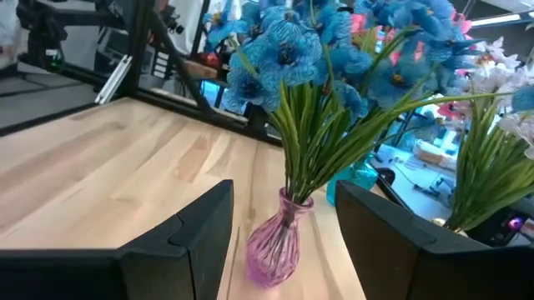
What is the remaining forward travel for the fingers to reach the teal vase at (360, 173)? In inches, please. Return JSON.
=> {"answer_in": 14.5}
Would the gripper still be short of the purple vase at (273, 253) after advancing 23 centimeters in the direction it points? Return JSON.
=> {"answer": false}
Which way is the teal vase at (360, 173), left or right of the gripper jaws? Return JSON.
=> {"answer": "right"}
